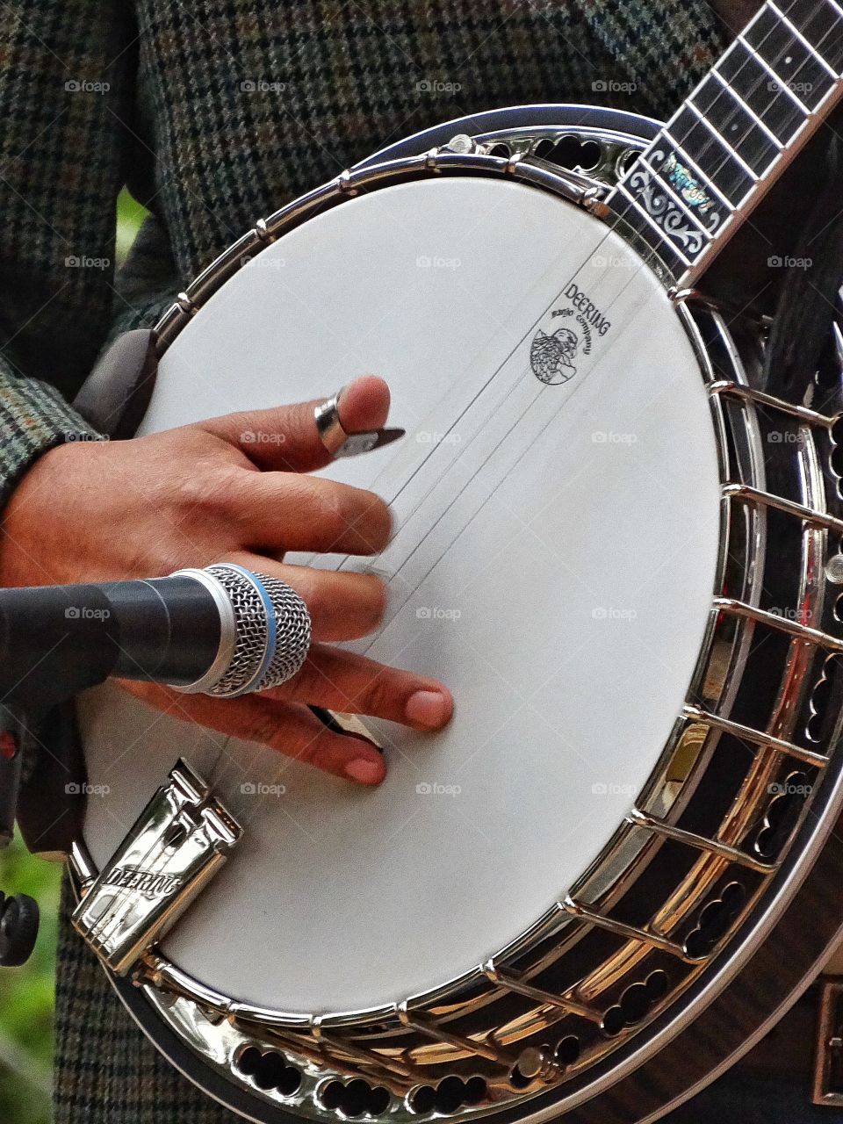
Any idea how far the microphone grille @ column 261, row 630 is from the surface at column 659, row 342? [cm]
~16.7 cm
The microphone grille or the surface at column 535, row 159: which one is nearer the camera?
The closer one is the microphone grille.
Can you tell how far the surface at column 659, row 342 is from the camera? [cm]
Around 67.8 cm.
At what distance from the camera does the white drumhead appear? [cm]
About 71.1 cm.
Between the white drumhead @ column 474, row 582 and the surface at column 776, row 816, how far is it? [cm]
Somewhere around 13.2 cm.
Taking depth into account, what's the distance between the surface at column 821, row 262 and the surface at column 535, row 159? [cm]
Around 12.5 cm, point to point.
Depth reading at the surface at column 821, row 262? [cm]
65.7 cm from the camera.
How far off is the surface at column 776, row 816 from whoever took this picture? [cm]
Roughly 65.2 cm.
